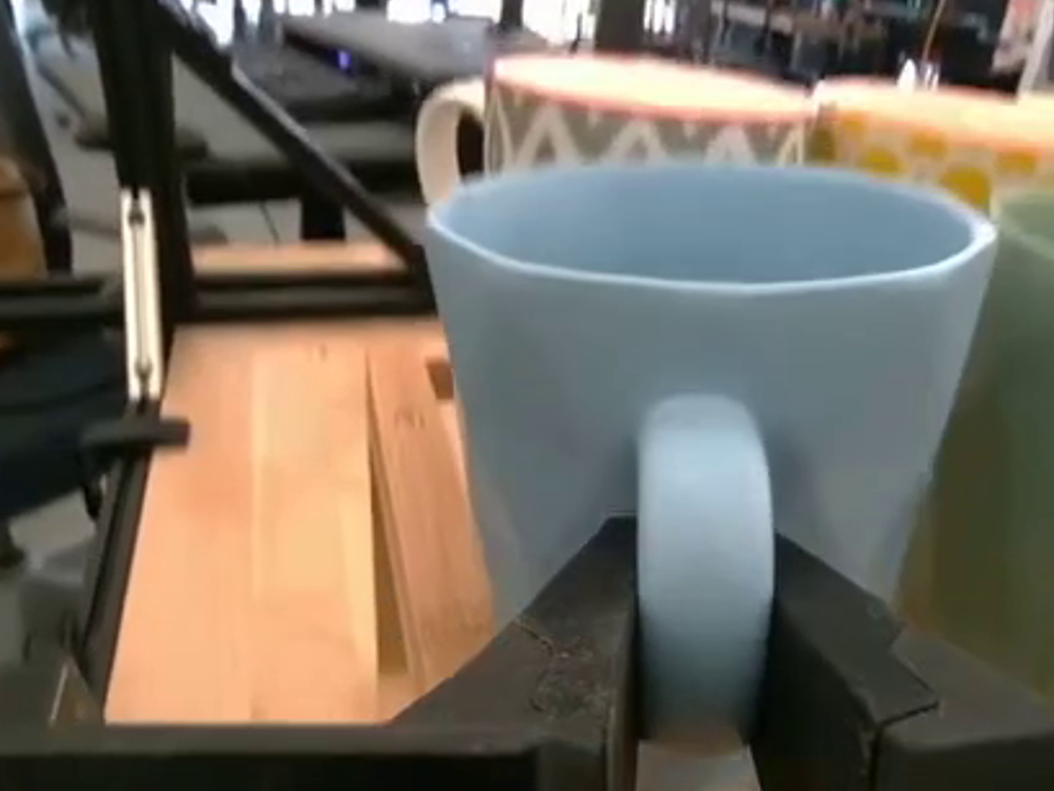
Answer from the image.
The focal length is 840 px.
What is the true length of the handle at x=707, y=490, not its size in pixels? Roughly is fine. Tell me briefly.
Somewhere around 4 cm.
